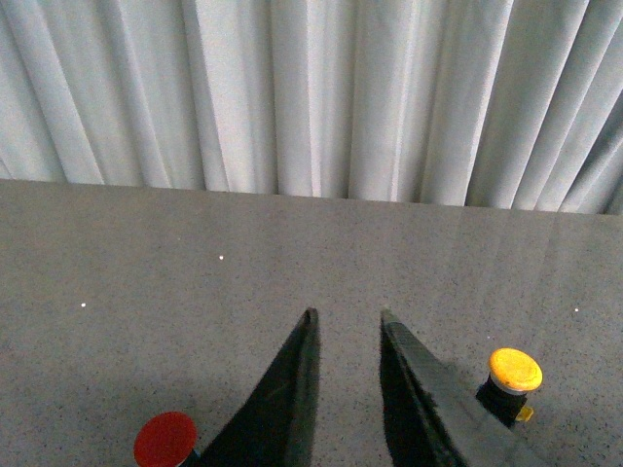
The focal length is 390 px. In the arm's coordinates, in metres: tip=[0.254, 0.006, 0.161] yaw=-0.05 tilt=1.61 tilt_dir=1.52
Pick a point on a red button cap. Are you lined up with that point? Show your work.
Red button cap: pixel (164, 440)
Going straight down, the gripper lands: below the image
Gap right in the image ~ -0.093 m
Gap up in the image ~ 0.069 m
Image right, in the arm's axes = (cos(yaw), sin(yaw)) = (cos(-0.05), sin(-0.05)) = (0.999, -0.050)
Image up, in the arm's axes = (-sin(yaw), cos(yaw)) = (0.050, 0.999)
Move = gap right * image right + gap up * image up = -0.093 * (0.999, -0.050) + 0.069 * (0.050, 0.999) = (-0.089, 0.074) m
New position = tip + move = (0.254, 0.006) + (-0.089, 0.074) = (0.165, 0.080) m
Distance to move = sqrt((-0.089)**2 + 0.074**2) = 0.116 m
Lined up (within 0.02 m)? 0.116 >= 0.02, so no
